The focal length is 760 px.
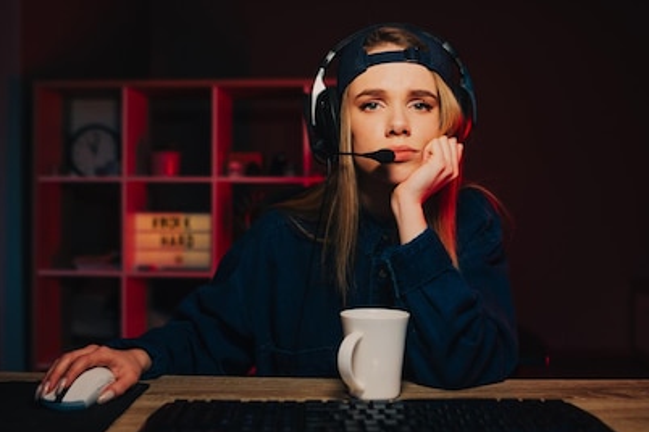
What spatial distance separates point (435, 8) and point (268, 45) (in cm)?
119

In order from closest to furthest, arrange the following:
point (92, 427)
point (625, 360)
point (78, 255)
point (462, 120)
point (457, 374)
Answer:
point (92, 427) < point (457, 374) < point (462, 120) < point (78, 255) < point (625, 360)

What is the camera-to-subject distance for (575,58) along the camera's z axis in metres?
5.26

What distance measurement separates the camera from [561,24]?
526cm

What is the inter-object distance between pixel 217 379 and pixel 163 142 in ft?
14.1

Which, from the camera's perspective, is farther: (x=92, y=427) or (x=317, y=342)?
(x=317, y=342)

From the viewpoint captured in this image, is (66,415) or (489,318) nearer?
(66,415)

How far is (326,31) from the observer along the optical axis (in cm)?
534

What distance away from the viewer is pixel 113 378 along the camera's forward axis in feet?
3.28

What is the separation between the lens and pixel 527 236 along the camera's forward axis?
17.4 feet

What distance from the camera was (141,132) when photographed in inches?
135

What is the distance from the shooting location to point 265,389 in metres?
1.08

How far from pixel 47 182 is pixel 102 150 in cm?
27

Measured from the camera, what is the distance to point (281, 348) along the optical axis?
146 centimetres

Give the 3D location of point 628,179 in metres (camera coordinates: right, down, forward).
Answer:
(2.10, -0.25, 5.28)

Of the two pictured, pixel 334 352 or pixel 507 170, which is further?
pixel 507 170

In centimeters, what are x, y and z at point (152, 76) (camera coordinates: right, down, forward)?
(-123, -100, 543)

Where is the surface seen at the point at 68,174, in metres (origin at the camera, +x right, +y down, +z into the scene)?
(-1.12, -0.18, 3.32)

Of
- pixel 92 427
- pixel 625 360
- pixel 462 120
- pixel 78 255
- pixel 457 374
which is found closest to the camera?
pixel 92 427

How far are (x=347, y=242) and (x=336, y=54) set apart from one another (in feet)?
1.12

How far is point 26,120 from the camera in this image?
331 cm

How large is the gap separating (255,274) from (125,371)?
48 centimetres

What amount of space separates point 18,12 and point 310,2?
2518mm
